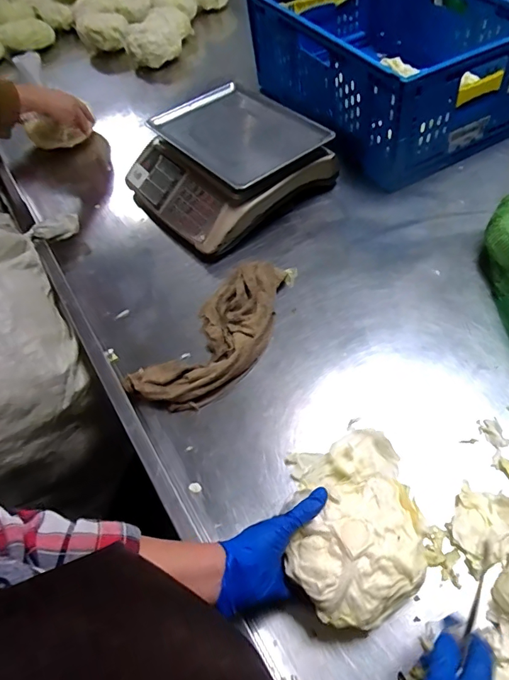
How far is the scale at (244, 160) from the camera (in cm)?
88.8
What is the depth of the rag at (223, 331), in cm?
69.1
